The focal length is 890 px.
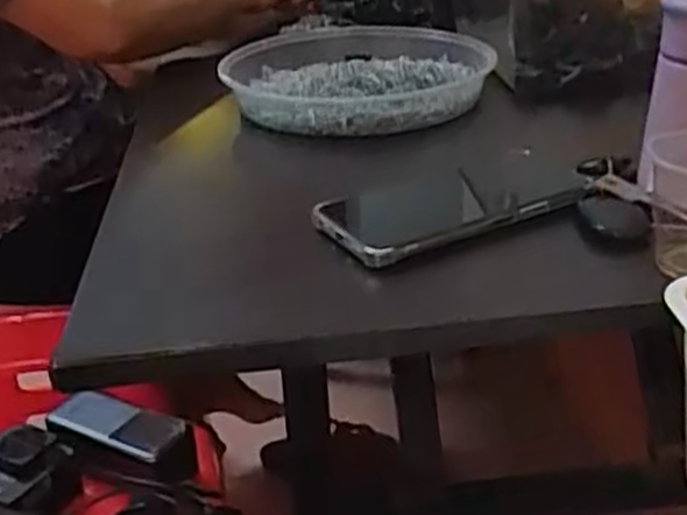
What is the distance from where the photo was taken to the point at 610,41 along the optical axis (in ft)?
2.743

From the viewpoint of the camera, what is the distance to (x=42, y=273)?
0.963 m

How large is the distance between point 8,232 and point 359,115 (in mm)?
479

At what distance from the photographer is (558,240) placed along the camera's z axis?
0.520 meters

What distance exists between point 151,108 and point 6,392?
521 mm

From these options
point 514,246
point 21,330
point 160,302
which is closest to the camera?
point 514,246

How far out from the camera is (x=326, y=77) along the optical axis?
72.7 centimetres

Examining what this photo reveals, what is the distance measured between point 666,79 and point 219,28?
2.352 feet

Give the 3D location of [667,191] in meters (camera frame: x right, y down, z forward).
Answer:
(0.184, -0.038, 0.499)

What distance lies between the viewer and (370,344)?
0.439 metres

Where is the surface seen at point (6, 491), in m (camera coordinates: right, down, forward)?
(-0.275, 0.190, 0.741)

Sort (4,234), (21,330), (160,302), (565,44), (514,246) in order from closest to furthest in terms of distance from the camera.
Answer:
(514,246), (160,302), (565,44), (4,234), (21,330)

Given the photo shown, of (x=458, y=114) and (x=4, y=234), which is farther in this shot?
(x=4, y=234)

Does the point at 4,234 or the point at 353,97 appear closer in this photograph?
the point at 353,97

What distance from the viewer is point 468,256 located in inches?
19.66

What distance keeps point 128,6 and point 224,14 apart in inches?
7.69

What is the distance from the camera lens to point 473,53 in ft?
2.677

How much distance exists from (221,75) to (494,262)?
0.366 m

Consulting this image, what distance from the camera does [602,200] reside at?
0.539 m

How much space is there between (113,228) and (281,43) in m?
0.335

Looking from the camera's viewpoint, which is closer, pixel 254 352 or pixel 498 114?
pixel 254 352

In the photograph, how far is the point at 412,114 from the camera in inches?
27.41

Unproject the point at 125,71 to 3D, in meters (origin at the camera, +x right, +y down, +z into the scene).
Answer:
(-0.373, -0.318, 1.505)
